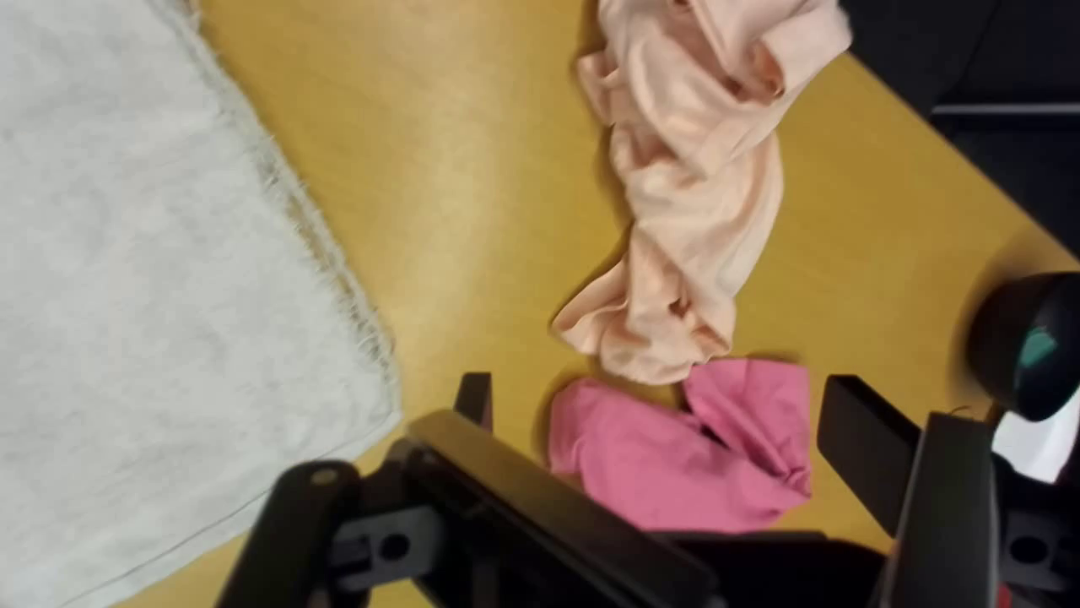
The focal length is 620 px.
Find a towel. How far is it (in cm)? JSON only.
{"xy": [168, 253], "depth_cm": 32.1}
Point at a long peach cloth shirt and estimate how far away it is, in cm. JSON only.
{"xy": [693, 178], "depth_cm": 42.1}
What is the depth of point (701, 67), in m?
0.391
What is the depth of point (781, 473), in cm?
57.4
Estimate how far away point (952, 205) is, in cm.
61.4
